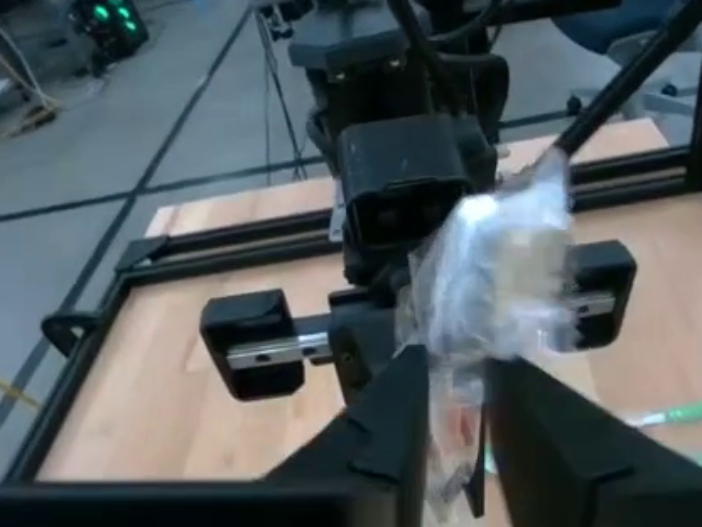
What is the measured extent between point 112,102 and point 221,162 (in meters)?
1.52

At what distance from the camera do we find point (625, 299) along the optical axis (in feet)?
0.75

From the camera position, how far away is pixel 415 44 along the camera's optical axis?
0.791 feet

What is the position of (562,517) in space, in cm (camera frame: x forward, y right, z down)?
(6.5, 2.6, 3.2)

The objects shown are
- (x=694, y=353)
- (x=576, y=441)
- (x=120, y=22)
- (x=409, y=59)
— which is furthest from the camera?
(x=120, y=22)

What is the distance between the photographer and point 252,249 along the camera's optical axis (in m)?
0.72

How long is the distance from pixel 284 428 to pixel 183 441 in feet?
0.33

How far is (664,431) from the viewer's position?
405mm

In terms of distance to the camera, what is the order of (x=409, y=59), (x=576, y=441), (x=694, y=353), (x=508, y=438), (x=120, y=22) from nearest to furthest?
1. (x=576, y=441)
2. (x=508, y=438)
3. (x=409, y=59)
4. (x=694, y=353)
5. (x=120, y=22)

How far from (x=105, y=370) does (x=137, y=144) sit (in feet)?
9.38

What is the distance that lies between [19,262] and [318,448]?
2.93m

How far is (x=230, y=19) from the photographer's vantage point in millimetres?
4629

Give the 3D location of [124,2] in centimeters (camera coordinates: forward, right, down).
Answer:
(455.4, -179.9, -208.4)

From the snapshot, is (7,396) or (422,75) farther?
(7,396)

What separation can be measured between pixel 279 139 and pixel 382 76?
2691mm

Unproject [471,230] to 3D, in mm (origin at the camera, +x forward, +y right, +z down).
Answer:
(93, 21, -6)

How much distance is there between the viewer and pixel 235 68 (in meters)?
3.77

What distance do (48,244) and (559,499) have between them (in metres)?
2.96

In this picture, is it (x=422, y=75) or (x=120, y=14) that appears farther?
(x=120, y=14)

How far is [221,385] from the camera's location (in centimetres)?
57.4

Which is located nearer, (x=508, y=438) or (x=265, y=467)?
(x=508, y=438)

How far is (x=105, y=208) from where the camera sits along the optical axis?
2.77 metres

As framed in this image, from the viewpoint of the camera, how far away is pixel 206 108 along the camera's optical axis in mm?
3390
